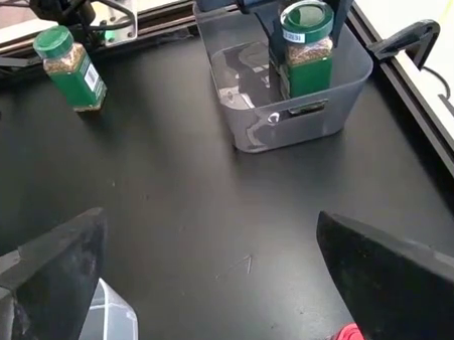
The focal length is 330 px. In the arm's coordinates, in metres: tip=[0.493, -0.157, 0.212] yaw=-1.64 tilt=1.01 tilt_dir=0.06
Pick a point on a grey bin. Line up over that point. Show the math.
Grey bin: at (272, 121)
Spot straight below the gripper: (245, 333)
Offset right in the picture ≈ 0.048 m
Offset up in the picture ≈ 0.168 m
Picture right, in the arm's axes = (cos(yaw), sin(yaw)) = (cos(-1.64), sin(-1.64)) = (-0.069, -0.998)
Picture up, in the arm's axes = (-sin(yaw), cos(yaw)) = (0.998, -0.069)
Move = offset right × picture right + offset up × picture up = 0.048 × (-0.069, -0.998) + 0.168 × (0.998, -0.069) = (0.164, -0.059) m
New position = tip + move = (0.493, -0.157) + (0.164, -0.059) = (0.657, -0.216) m
Length of the move = √(0.164² + (-0.059)²) = 0.174 m
Lined up before the move (within 0.02 m)? 0.174 ≥ 0.02, so no
